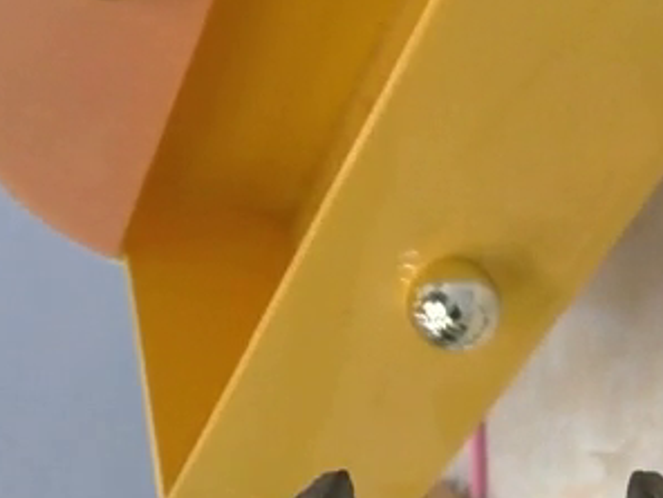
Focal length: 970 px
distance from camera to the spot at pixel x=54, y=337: 0.79 m.
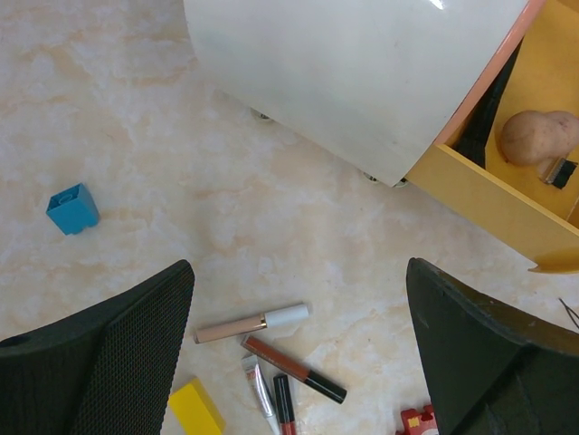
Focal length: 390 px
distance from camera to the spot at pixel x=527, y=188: 0.29 m.
